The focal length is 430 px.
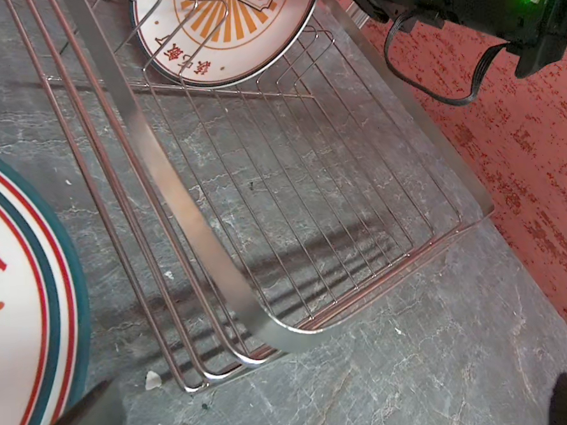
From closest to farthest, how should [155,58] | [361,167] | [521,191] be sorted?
[155,58]
[361,167]
[521,191]

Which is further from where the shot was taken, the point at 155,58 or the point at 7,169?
the point at 155,58

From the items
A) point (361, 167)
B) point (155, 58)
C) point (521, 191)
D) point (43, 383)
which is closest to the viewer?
point (43, 383)

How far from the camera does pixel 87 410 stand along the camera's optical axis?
9.4 centimetres

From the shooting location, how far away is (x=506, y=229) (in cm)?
73.4

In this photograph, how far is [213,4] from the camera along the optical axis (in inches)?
13.52

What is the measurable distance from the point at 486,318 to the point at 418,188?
177mm

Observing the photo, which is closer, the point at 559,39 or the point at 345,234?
the point at 559,39

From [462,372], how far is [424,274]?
9.6 cm

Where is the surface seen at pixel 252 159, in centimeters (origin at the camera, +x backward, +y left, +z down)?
(-38.9, 2.5, -4.6)

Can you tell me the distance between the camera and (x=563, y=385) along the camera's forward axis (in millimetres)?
89

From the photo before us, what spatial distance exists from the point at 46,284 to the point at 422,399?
0.283m

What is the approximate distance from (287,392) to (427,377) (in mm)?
148

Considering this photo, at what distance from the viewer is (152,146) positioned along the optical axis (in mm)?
180

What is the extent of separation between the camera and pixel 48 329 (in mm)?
202

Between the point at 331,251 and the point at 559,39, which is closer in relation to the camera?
the point at 559,39

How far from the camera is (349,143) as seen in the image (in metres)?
0.528

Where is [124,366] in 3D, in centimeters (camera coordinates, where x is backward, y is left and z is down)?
(-24.3, 7.9, 7.1)

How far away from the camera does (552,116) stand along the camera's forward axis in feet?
2.157

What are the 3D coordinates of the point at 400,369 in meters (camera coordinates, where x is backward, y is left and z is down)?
(-0.358, -0.098, 0.117)

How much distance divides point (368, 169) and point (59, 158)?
1.116 feet

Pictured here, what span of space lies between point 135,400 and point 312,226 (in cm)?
19.9

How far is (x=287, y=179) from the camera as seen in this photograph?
407 mm
